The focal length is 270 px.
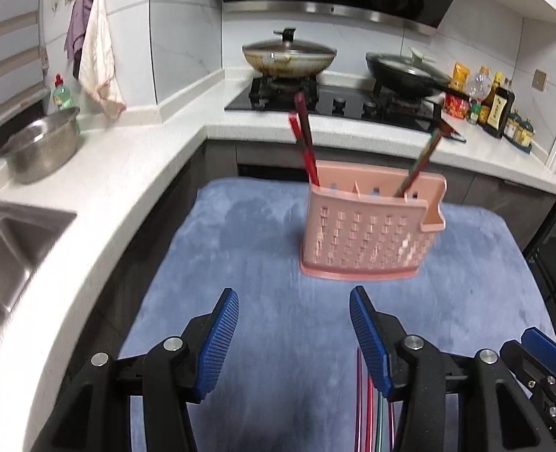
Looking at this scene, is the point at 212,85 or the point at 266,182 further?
the point at 212,85

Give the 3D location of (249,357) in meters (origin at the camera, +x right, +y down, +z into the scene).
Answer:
(-0.034, 0.154, 0.282)

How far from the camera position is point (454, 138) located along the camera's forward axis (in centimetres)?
65.6

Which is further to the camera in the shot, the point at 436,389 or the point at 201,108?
the point at 201,108

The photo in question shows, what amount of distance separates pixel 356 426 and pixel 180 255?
0.338 m

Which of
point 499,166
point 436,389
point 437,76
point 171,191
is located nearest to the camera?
point 436,389

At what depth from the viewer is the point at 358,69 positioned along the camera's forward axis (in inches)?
38.22

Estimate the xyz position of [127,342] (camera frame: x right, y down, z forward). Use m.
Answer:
(-0.199, 0.152, 0.282)

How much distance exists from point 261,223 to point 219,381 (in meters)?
0.262

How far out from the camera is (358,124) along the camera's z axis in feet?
2.179

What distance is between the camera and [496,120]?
72.8 cm

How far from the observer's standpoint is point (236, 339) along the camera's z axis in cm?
29.9

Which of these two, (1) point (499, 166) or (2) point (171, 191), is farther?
(1) point (499, 166)

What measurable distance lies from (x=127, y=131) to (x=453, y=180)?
0.951m

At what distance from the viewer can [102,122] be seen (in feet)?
2.101

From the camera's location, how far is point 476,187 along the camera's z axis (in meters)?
0.655

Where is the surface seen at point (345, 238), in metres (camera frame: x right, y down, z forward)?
(0.082, 0.015, 0.315)

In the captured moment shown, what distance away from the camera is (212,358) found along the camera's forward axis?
8.1 cm

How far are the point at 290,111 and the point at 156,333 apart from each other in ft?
2.106

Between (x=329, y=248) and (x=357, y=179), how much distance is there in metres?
0.095

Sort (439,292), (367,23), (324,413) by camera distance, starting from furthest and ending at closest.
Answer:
(367,23)
(439,292)
(324,413)

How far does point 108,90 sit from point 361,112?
2.422 ft

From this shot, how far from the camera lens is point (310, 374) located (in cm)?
26.8
